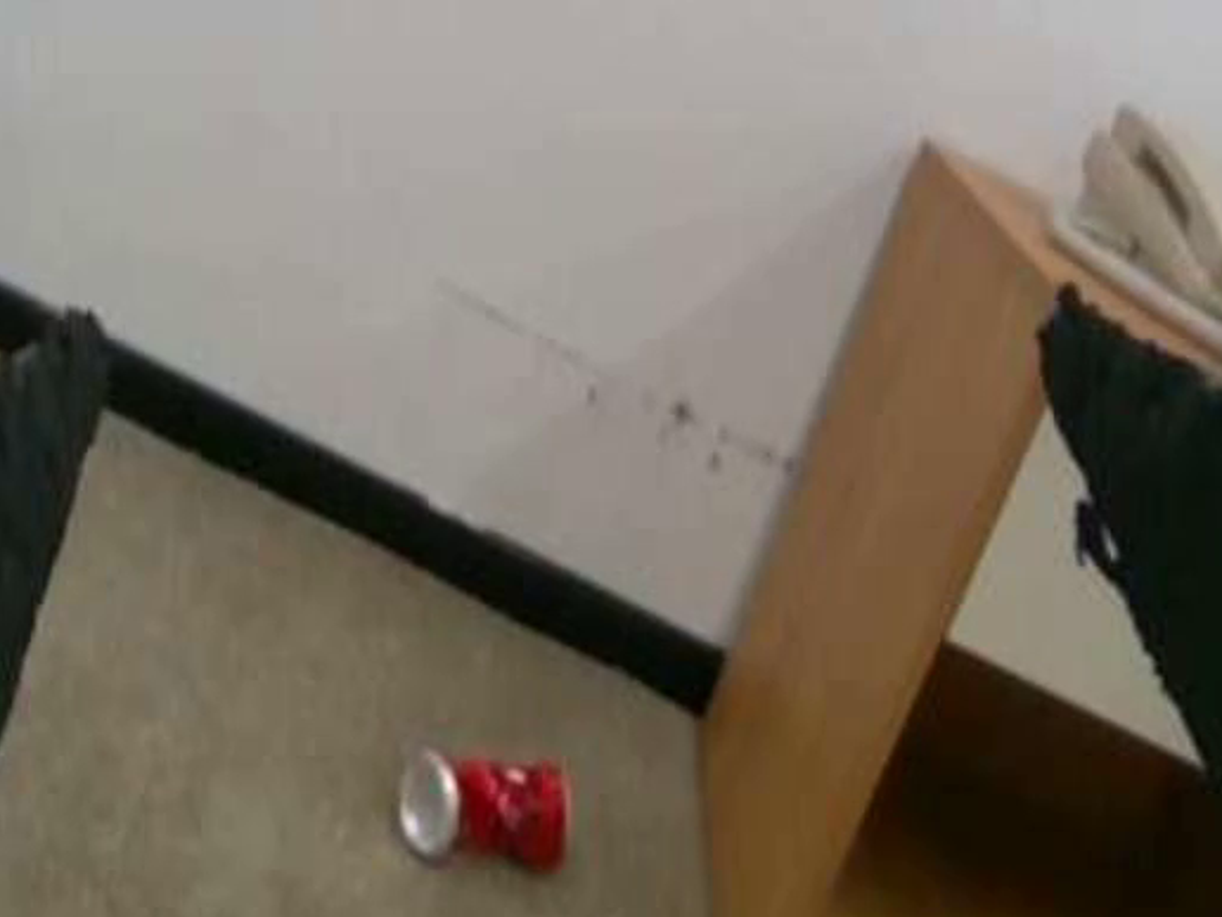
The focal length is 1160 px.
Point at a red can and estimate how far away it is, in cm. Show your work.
Location: (458, 804)
Edge pixels: (398, 802), (568, 819)
Span in pixels = sqrt((568 - 398)^2 + (819 - 802)^2) = 171 px
Real span ≈ 12.1 cm
Distance = focal length * real span / span in pixels = 1160 * 12.1 / 171 = 82.1 cm
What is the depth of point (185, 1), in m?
0.94
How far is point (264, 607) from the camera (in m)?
0.92
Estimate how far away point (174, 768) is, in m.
0.77
